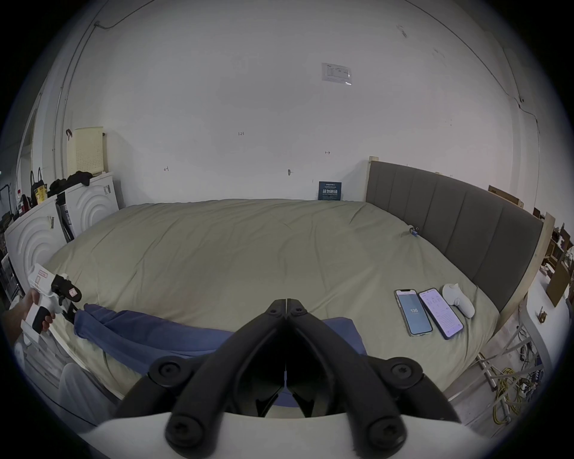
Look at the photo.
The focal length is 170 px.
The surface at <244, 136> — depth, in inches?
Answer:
Around 41.2in
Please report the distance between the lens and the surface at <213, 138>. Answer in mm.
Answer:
Around 1031mm
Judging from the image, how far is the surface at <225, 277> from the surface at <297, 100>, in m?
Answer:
Around 1.174m
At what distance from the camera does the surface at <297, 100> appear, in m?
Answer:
Around 0.955m
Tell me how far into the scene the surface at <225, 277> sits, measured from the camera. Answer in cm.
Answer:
Around 43.1cm
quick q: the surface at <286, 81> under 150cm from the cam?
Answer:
Yes
